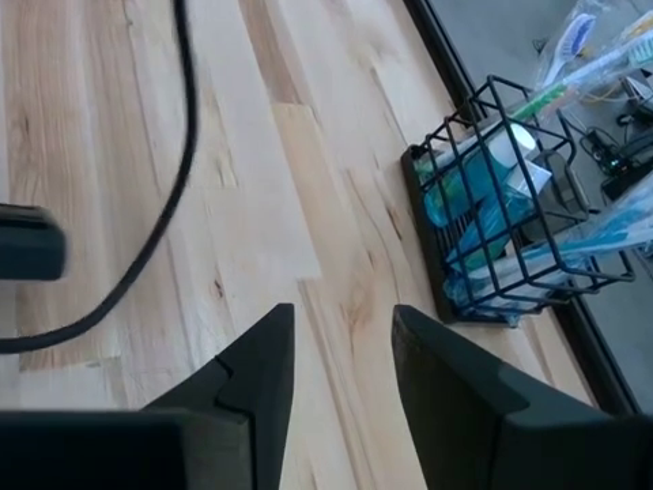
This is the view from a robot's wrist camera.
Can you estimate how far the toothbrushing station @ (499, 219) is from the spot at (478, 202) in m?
0.022m.
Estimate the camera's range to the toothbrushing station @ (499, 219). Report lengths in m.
0.309m.
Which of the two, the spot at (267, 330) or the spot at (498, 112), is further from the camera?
The spot at (498, 112).
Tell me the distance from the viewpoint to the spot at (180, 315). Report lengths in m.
0.240m.
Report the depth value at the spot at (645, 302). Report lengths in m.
2.240m.
